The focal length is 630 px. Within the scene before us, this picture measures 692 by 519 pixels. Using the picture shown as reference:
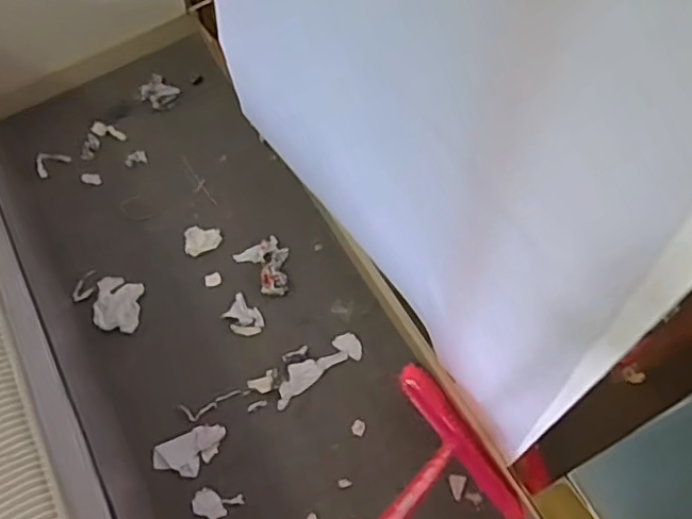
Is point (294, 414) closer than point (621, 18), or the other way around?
point (621, 18)

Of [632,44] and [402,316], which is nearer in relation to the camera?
[632,44]

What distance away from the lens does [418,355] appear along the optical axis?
1.28 metres

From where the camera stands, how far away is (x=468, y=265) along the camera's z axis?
2.597ft

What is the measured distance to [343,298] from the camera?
1376 mm

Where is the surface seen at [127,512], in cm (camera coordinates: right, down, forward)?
(-35.7, 41.2, 103.4)

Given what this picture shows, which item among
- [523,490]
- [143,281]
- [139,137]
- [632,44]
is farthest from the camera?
[139,137]

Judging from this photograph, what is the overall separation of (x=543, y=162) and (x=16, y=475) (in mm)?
770

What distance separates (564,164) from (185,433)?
990 mm

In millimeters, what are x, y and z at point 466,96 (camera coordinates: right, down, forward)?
(113, -153, 592)

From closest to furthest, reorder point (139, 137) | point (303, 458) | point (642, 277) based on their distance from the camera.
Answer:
point (642, 277) < point (303, 458) < point (139, 137)

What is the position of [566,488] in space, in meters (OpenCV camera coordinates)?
(0.383, 0.398, 1.100)

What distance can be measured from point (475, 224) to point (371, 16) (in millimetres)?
257

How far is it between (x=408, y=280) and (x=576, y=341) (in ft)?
1.46

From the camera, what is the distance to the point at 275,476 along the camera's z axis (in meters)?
1.23

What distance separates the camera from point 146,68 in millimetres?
1735

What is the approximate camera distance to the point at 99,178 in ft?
5.20

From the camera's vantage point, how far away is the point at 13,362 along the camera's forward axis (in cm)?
91.8

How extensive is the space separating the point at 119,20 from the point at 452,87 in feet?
4.44

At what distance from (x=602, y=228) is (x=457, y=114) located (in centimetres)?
19.0

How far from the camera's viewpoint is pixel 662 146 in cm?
41.9

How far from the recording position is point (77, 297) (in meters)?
1.43

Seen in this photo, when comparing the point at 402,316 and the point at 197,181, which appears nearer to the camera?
the point at 402,316
